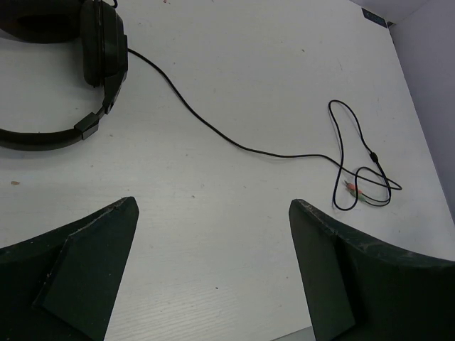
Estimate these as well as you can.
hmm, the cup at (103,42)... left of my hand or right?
Going by the photo, left.
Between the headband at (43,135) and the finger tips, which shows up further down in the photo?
In the photo, the finger tips appear further down.
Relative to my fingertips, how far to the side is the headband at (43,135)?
Maybe 169 millimeters left.
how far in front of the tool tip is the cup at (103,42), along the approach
I'd say 191 millimeters.
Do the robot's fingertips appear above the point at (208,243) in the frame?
Yes.
